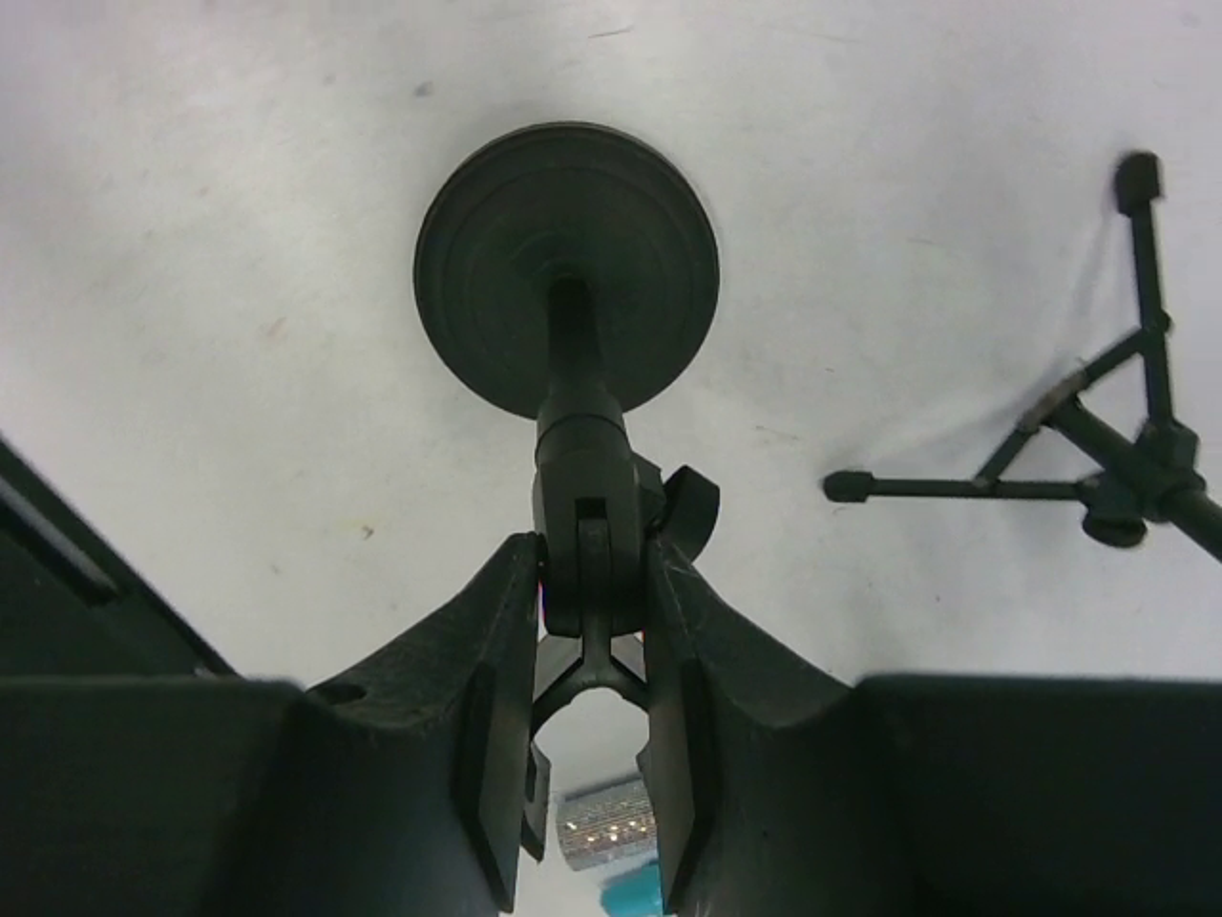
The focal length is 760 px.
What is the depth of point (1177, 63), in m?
0.27
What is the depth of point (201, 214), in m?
0.27
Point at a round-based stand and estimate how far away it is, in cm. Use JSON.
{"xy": [558, 201], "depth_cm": 26.4}
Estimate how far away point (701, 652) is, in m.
0.09
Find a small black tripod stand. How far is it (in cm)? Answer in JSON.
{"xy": [1148, 478], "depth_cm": 27.0}
